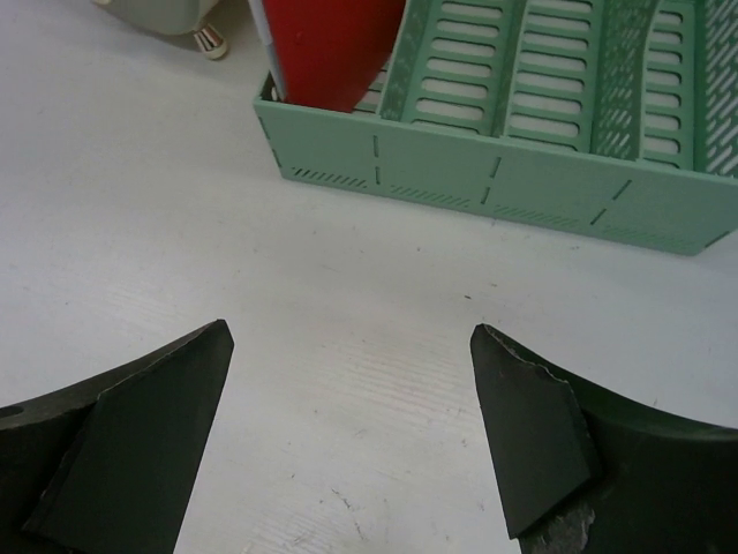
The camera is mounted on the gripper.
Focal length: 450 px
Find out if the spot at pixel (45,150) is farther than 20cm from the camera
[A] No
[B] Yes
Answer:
B
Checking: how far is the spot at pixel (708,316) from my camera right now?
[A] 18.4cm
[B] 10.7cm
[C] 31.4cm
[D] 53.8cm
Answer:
C
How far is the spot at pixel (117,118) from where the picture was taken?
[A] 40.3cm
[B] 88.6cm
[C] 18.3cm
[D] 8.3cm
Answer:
A
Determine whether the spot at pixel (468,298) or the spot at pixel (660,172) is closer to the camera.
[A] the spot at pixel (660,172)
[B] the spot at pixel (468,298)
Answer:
A
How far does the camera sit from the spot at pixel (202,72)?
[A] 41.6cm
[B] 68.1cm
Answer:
A
